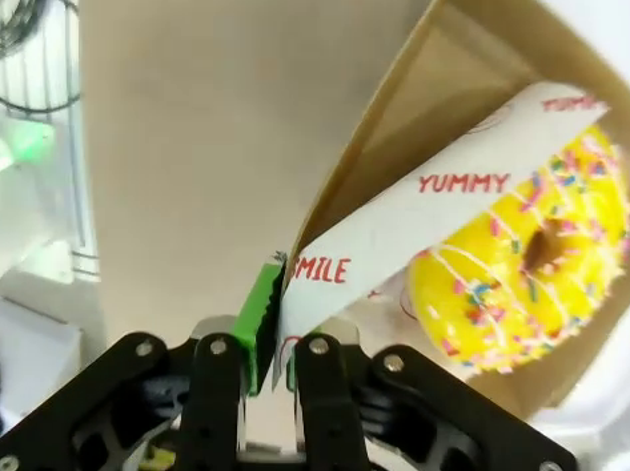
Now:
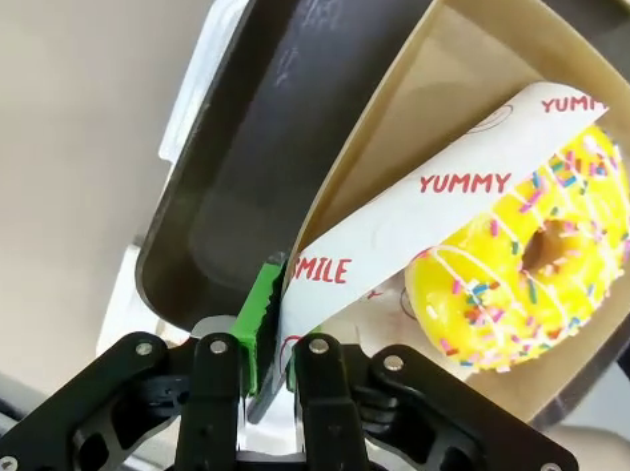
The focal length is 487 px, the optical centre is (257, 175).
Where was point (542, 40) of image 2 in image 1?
moved
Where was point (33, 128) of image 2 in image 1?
[226, 167]
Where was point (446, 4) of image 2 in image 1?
moved
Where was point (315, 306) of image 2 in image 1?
moved
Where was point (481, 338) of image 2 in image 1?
moved
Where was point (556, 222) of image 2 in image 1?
moved
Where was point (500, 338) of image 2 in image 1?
moved
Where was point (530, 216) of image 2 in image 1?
moved
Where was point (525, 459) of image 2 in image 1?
on the gripper
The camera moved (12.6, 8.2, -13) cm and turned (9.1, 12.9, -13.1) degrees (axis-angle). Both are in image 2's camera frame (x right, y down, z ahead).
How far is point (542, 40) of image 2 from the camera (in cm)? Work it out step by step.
Match in image 1: it moved, so can't triangulate
Depth by eye ≈ 12.9 cm
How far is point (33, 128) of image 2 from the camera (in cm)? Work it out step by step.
Match in image 1: (226, 167)
Lens distortion: too large to triangulate
Depth by eye ≈ 45.9 cm
